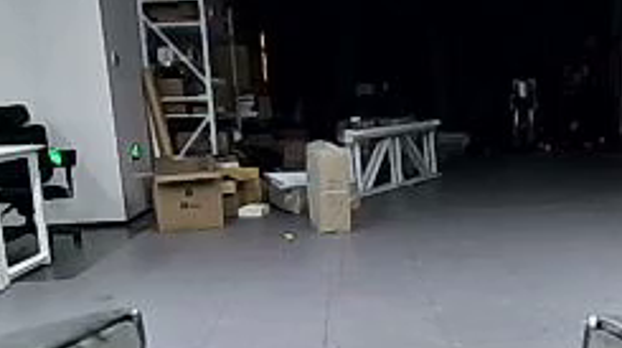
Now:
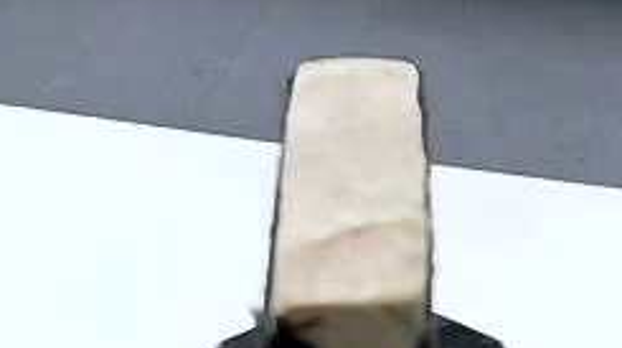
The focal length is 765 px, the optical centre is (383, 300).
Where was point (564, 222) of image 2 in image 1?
out of view
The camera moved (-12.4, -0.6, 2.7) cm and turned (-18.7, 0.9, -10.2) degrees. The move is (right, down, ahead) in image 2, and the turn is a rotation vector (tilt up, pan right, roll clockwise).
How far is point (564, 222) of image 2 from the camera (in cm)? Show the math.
Same point in image 1: out of view, so can't triangulate
Estimated depth ≈ 40.9 cm
